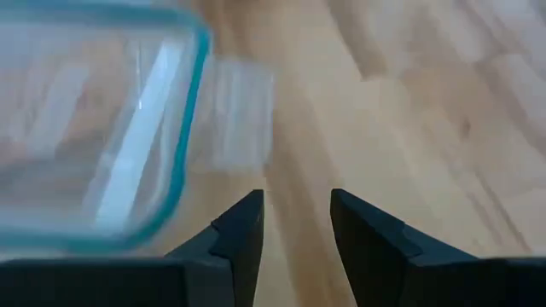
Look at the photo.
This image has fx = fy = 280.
How far back from the lens is the point at (413, 235)? Answer in a sentence. Seen from the camera, the point at (413, 235) lies at a depth of 2.7 in.
Where along the depth axis is the point at (409, 135), counting from the camera? Answer in a sentence. The picture puts the point at (409, 135) at a depth of 7.6 in.
How far into the scene is the point at (333, 294), counting from the camera? Answer in a sentence. The depth of the point at (333, 294) is 5.8 in.
What depth does the camera see the point at (256, 266) at? Answer in a sentence. The picture puts the point at (256, 266) at a depth of 3.4 in.
